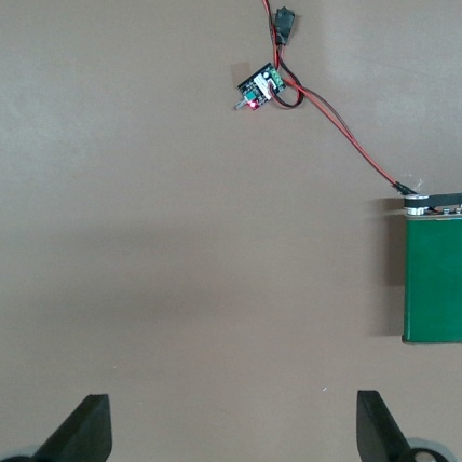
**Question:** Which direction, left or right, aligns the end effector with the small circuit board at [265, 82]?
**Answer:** Right

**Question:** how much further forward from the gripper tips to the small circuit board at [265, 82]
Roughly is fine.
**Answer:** ~0.36 m

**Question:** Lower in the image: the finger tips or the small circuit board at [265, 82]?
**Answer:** The finger tips

